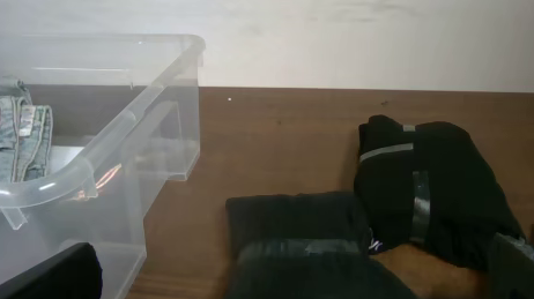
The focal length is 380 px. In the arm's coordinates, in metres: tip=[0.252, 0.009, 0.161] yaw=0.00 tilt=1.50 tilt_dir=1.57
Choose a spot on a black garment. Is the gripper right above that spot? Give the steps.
Black garment: at (469, 215)
Where the gripper would land: below the image
Gap right in the image ≈ 0.148 m
Gap up in the image ≈ 0.157 m
Image right, in the arm's axes = (cos(yaw), sin(yaw)) = (cos(0.00), sin(0.00)) = (1.000, 0.000)
Image up, in the arm's axes = (-sin(yaw), cos(yaw)) = (0.000, 1.000)
Move = gap right × image right + gap up × image up = 0.148 × (1.000, 0.000) + 0.157 × (0.000, 1.000) = (0.148, 0.157) m
Target = tip + move = (0.252, 0.009) + (0.148, 0.157) = (0.400, 0.166) m
Distance to move = √(0.148² + 0.157²) = 0.216 m
Lined up (within 0.02 m)? 0.216 ≥ 0.02, so no
